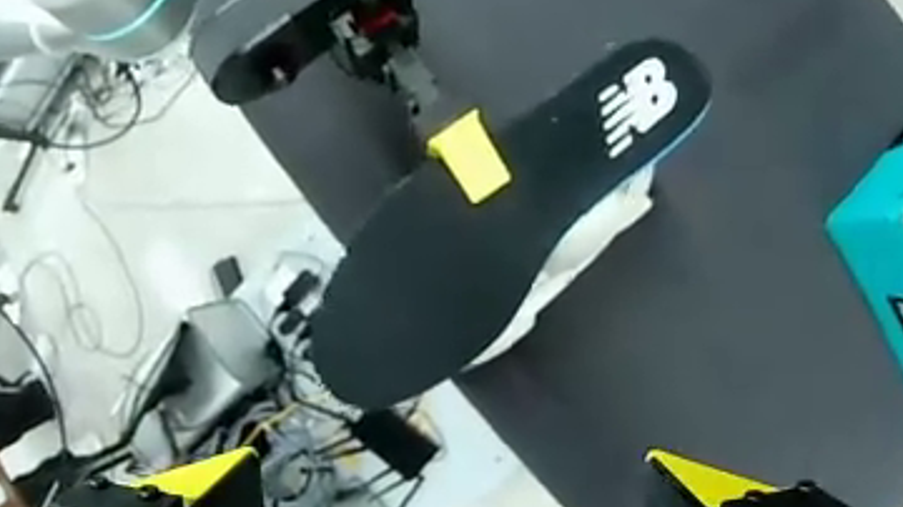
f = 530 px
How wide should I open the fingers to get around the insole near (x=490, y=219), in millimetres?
78 mm
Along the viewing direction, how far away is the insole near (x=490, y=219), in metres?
0.251 m
